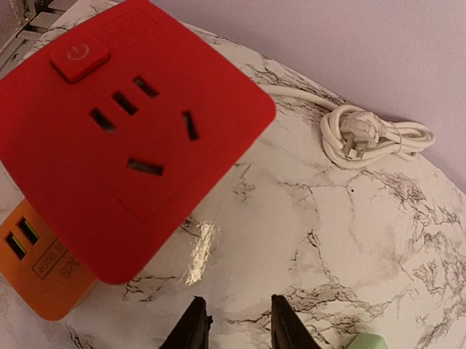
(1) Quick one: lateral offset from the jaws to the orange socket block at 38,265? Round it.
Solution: 3 inches to the left
